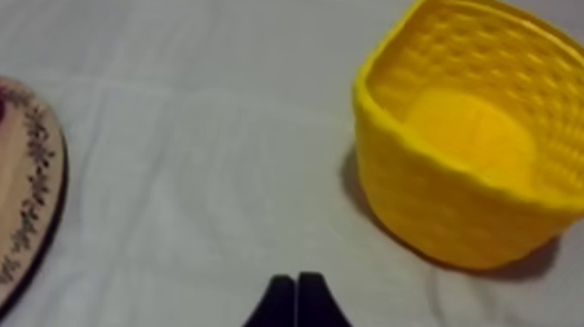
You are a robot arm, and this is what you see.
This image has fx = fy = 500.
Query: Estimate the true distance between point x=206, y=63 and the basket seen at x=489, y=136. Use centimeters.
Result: 26.6
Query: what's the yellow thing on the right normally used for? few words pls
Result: holding or storing small items
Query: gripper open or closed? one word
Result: Closed
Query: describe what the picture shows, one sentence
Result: A blurry view of an empty yellow basket on a white cloth, with part of a round, pattern-rimmed plate or board at the left edge and dark gripper tips at the bottom.
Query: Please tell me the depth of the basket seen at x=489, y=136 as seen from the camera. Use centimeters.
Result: 42.4
